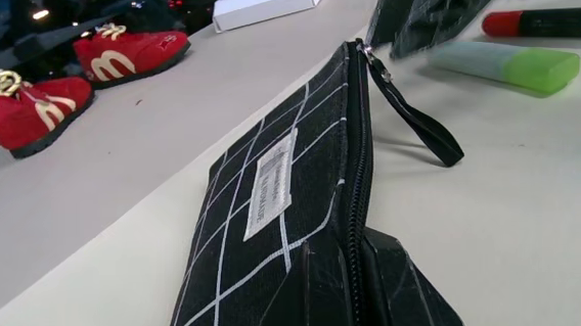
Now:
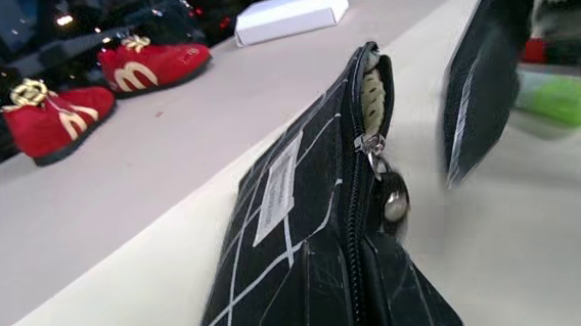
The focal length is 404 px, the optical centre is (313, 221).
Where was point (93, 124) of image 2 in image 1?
[71, 114]
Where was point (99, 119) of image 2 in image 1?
[77, 109]
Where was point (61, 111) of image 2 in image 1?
[37, 102]
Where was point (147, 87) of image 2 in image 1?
[125, 75]
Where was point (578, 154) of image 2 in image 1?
[551, 124]
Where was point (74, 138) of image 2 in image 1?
[51, 129]
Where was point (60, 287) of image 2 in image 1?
[34, 279]
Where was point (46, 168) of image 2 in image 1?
[23, 160]
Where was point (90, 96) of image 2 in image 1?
[66, 86]
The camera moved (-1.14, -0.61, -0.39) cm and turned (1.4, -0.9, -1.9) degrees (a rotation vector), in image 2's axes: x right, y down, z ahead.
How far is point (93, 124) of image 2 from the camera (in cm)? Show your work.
Same point in image 1: (71, 114)
Lens distortion: small
Without the rotation = (71, 114) rotated by (-1.4, 0.9, 1.9) degrees = (84, 118)
Disparity in x = 84 − 93 = -9 px, too small to triangulate
Depth by eye ≈ 55.8 cm
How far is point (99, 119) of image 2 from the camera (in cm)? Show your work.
Same point in image 1: (77, 109)
Lens distortion: small
Without the rotation = (77, 109) rotated by (-1.4, 0.9, 1.9) degrees = (91, 113)
Disparity in x = 91 − 99 = -8 px, too small to triangulate
Depth by eye ≈ 56.9 cm
